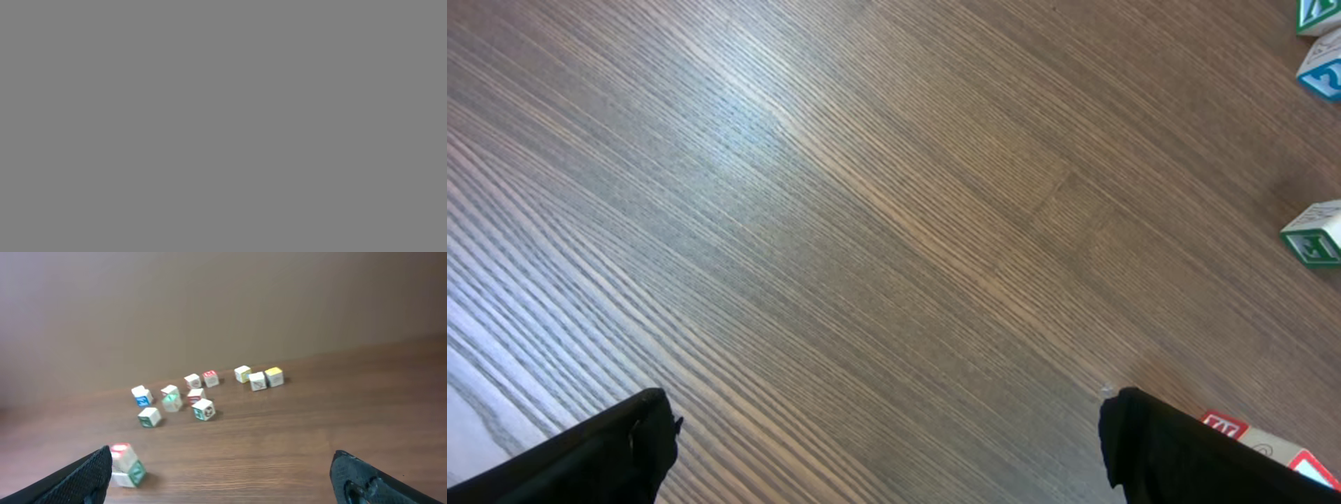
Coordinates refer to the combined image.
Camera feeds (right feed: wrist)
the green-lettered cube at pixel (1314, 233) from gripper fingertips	313 mm.
